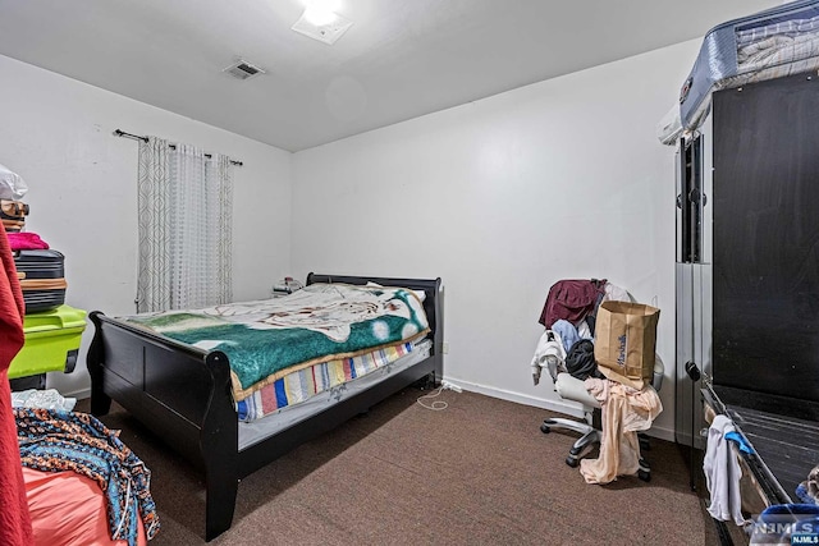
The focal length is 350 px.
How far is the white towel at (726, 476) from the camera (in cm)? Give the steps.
Opposite edges: (717, 415), (727, 521)
Real size ~ 33.1 cm
Size in the image = sqrt((727 - 717)**2 + (521 - 415)**2) = 106 px
Depth = focal length * real size / size in the image = 350 * 33.1 / 106 = 109.3 cm
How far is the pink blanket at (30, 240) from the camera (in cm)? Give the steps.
Opposite edges: (9, 245), (47, 243)
Real size ~ 20.0 cm
Size in the image = sqrt((47 - 9)**2 + (245 - 243)**2) = 38 px
Depth = focal length * real size / size in the image = 350 * 20.0 / 38 = 184.2 cm
